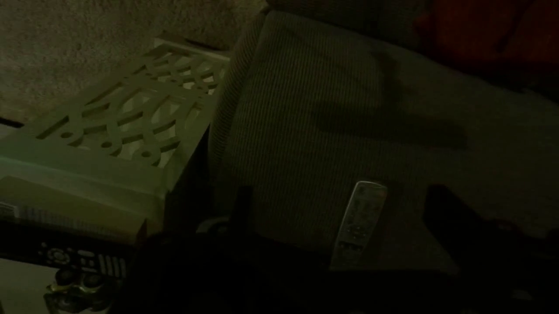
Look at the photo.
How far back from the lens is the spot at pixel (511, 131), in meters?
0.460

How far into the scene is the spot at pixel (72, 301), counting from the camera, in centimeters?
45.6

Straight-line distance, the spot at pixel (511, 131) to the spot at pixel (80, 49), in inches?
46.7

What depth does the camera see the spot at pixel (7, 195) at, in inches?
14.8

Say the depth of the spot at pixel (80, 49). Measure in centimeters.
104.1

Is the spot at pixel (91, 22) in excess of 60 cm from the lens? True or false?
True

